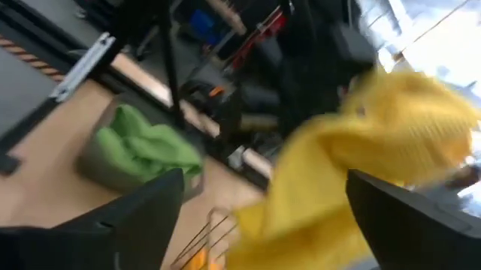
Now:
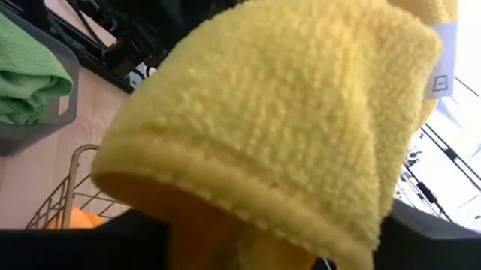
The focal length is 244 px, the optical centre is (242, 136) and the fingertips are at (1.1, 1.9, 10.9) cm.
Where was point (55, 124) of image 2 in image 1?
[191, 194]
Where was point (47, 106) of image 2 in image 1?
[187, 181]
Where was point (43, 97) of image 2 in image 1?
[186, 177]
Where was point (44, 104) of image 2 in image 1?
[186, 180]
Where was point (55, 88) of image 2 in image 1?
[192, 170]
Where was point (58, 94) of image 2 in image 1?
[194, 174]
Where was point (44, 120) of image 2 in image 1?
[187, 191]
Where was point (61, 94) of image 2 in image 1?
[196, 174]
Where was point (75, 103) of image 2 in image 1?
[202, 180]
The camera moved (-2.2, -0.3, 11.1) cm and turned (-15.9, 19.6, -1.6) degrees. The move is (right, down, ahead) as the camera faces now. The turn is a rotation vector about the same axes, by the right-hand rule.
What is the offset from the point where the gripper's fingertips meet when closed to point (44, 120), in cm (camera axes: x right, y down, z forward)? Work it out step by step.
Match in image 1: (187, 191)
Lens distortion: small
Without the rotation = (187, 191) rotated by (15.9, -19.6, 1.6) degrees = (89, 122)
Shift in x = 89 - 44 = 45 px
Pixels from centre = 89 - 242 = -153 px
Depth = (focal length * move right - pixels from centre * move ahead) / shift = (244 * (-2.2) - (-153) * 11.1) / 45 = (-536.8 - (-1698.3)) / 45 = 1161.5 / 45 = 25.8 cm
Right of the camera: about -21.2 cm
Down from the camera: about -1.7 cm
From the fingertips = (right, down, depth) - fingertips = (-21.2, -1.7, 25.8) - (1.1, 1.9, 10.9) = (-22.3, -3.6, 14.9) cm
Between the fingers? no
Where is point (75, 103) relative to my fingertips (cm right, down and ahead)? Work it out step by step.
Match in image 1: (202, 180)
Lens distortion: small, but there's too little parallax to triangulate reliably
Estimated depth: about 27.7 cm
Right of the camera: about -19.2 cm
Down from the camera: about -3.8 cm
From the fingertips = (right, down, depth) - fingertips = (-19.2, -3.8, 27.7) - (1.1, 1.9, 10.9) = (-20.3, -5.7, 16.8) cm
Between the fingers? no
